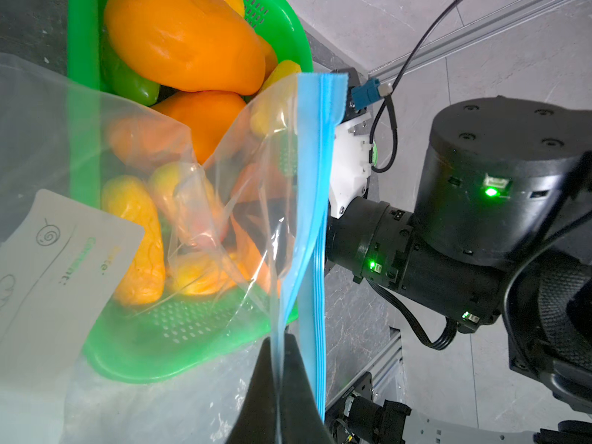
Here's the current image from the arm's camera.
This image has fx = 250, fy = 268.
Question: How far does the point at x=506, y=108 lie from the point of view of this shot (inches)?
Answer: 4.8in

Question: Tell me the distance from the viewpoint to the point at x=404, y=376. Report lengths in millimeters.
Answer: 821mm

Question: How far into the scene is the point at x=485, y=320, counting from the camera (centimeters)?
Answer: 15.9cm

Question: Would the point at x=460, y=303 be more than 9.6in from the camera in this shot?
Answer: No

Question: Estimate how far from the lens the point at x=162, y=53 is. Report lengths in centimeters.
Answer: 18.4cm

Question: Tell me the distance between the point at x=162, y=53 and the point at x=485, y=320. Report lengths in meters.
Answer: 0.284m

